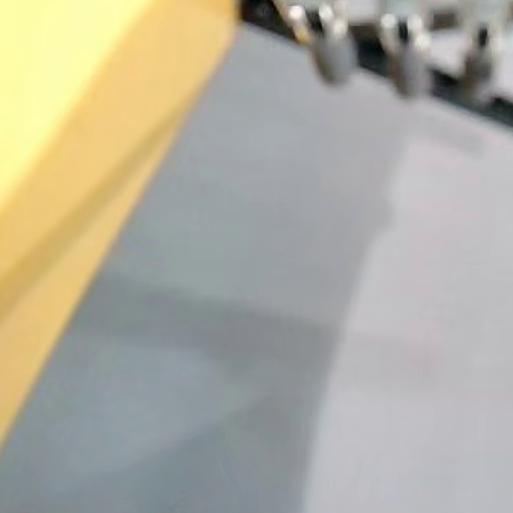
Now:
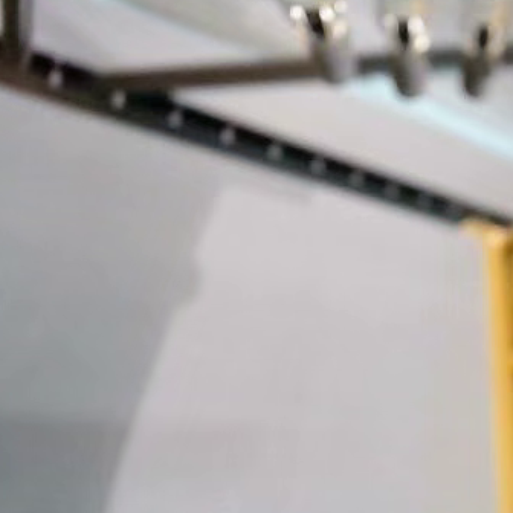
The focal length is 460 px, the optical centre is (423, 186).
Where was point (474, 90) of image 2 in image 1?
on the gripper
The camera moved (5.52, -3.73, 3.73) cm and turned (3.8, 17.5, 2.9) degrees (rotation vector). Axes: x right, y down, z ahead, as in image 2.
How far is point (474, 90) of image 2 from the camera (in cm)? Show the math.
Same point in image 1: it moves with the camera, so can't triangulate
Estimated depth ≈ 15.7 cm
